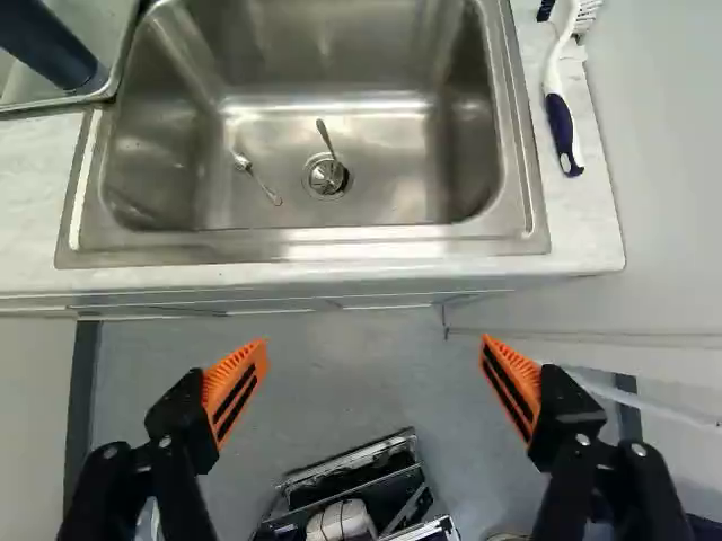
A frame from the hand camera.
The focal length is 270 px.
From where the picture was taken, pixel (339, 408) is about 108.8 centimetres away.
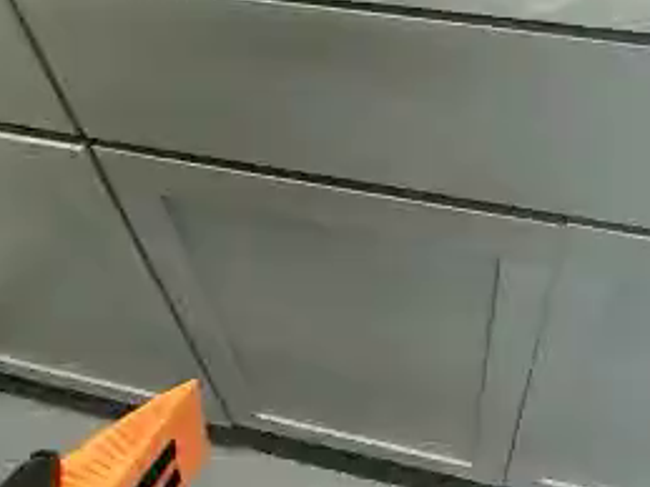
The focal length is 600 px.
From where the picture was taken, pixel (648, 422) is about 61.3 centimetres away.
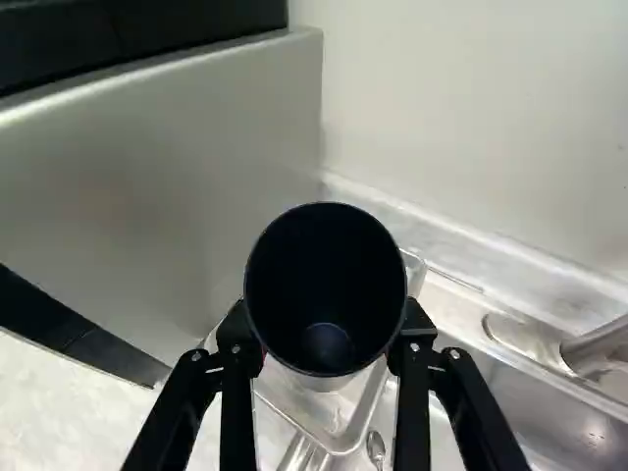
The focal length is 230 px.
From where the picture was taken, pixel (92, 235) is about 15.4 centimetres away.
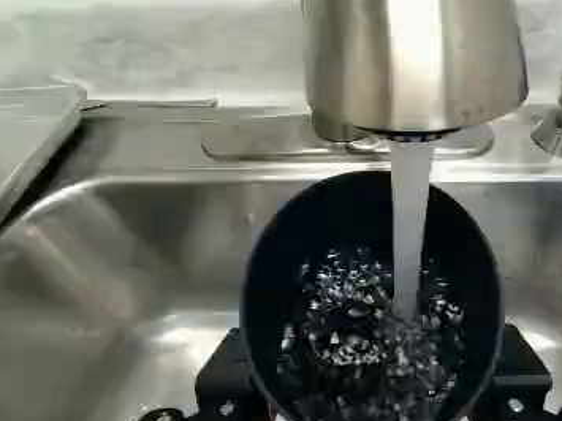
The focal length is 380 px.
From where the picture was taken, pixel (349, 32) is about 8.3 centimetres away.
